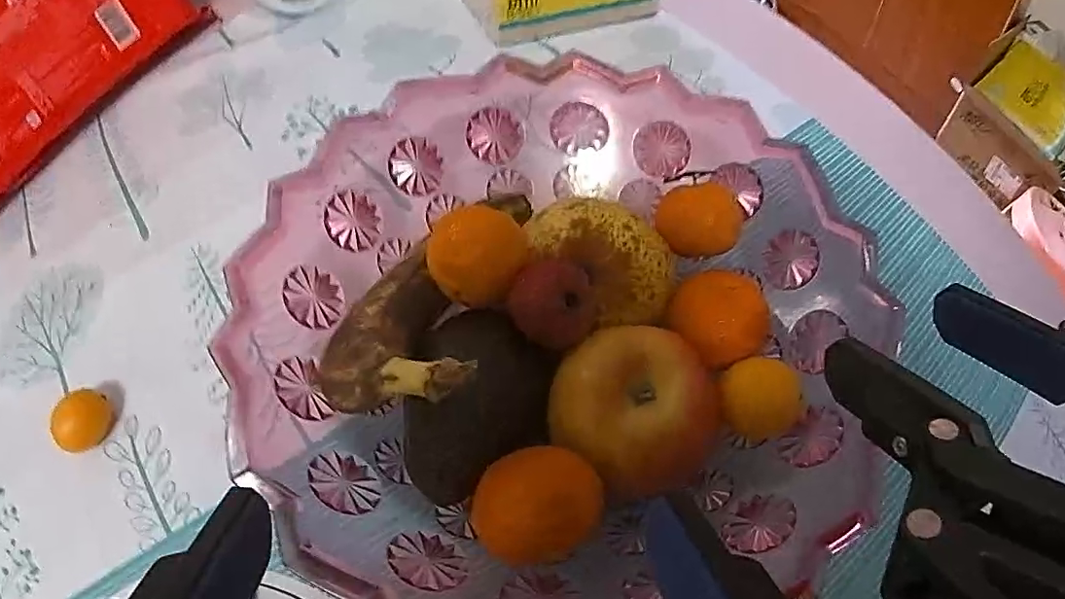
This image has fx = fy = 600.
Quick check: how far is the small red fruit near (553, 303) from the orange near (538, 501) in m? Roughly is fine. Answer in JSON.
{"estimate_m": 0.07}

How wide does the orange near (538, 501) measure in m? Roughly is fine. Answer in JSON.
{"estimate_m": 0.04}

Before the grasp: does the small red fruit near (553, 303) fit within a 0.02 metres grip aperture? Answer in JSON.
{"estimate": false}

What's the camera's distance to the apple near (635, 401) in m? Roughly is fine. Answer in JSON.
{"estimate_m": 0.20}

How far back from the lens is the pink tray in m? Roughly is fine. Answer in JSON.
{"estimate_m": 0.29}

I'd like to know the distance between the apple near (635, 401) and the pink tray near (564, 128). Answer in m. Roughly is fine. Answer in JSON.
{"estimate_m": 0.15}

